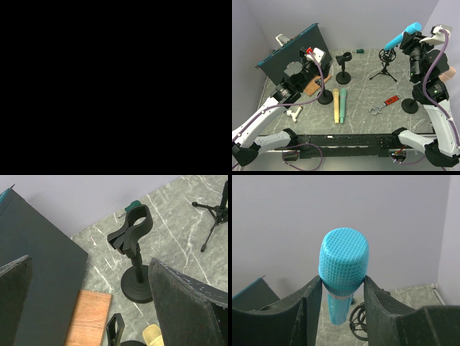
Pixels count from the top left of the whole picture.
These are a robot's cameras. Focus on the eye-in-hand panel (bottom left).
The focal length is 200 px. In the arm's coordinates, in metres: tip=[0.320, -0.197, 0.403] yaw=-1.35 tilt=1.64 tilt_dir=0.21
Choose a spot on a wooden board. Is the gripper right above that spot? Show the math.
Wooden board: at (90, 319)
Going straight down, the gripper lands at: (120, 327)
Error right in the image ~ -0.104 m
Error up in the image ~ 0.099 m
Image right, in the arm's axes = (cos(yaw), sin(yaw)) = (cos(-1.35), sin(-1.35)) = (0.219, -0.976)
Image up, in the arm's axes = (-sin(yaw), cos(yaw)) = (0.976, 0.219)
Move = error right * image right + error up * image up = -0.104 * (0.219, -0.976) + 0.099 * (0.976, 0.219) = (0.074, 0.123) m
Goal = tip + move = (0.320, -0.197) + (0.074, 0.123) = (0.394, -0.074) m
Length of the move = sqrt(0.074**2 + 0.123**2) = 0.144 m
Lined up (within 0.02 m)? 0.144 >= 0.02, so no
